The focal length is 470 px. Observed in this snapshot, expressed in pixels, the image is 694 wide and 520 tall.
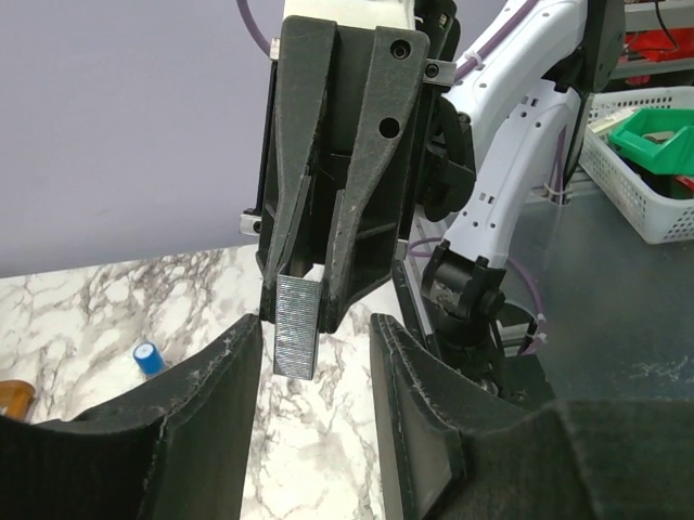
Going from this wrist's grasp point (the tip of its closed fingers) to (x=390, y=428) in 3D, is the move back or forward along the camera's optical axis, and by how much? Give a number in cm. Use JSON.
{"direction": "back", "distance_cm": 5.8}

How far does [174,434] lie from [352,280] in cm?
12.1

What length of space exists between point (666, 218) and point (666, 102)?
1.249 feet

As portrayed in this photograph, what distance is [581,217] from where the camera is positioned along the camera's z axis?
77.9cm

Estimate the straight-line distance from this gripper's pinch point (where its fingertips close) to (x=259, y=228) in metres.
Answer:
0.086

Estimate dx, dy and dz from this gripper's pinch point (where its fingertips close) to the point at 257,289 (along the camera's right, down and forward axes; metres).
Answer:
(-0.128, 0.025, 0.570)

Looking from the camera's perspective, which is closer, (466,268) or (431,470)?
(431,470)

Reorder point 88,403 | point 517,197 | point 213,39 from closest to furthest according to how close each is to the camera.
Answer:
point 517,197 → point 88,403 → point 213,39

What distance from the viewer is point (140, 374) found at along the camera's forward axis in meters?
0.615

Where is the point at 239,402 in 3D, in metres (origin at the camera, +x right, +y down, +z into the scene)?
(-0.024, 0.032, 0.105)

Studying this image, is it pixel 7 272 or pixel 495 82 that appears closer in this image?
pixel 495 82

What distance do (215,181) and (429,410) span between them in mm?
748

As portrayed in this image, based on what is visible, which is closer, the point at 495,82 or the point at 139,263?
the point at 495,82

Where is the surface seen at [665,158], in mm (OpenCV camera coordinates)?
(509, -162, 752)

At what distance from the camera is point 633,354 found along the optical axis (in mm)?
579

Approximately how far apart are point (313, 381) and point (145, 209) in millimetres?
431

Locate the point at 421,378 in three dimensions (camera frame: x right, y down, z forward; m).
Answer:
(0.014, 0.023, 0.091)

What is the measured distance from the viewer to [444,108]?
323 mm

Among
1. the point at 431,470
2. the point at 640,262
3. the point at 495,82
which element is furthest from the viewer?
the point at 640,262

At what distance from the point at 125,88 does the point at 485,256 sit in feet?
1.781

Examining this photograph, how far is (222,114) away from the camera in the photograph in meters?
0.700

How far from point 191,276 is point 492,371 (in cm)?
47.8

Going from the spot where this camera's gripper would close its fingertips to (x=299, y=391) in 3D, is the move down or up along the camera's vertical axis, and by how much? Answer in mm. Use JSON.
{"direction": "down", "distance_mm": 143}

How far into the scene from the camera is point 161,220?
80.5 cm

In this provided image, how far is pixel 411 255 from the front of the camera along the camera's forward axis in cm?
74.3

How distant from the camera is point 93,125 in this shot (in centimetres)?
68.7

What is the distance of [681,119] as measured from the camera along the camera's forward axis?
2.659ft
